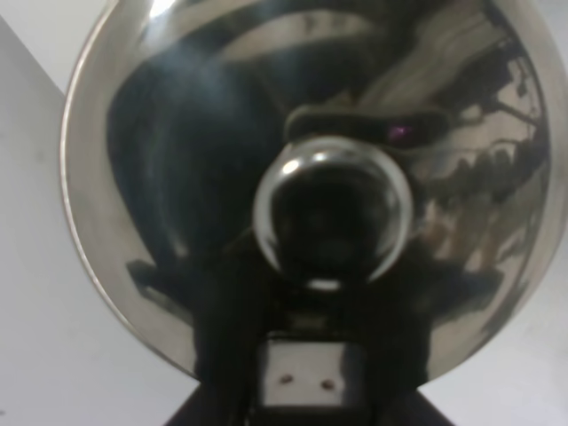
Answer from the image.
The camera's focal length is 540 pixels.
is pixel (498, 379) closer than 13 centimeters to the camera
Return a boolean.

False

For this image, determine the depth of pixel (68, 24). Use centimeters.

About 27.9 centimeters

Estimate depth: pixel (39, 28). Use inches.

About 11.5 inches

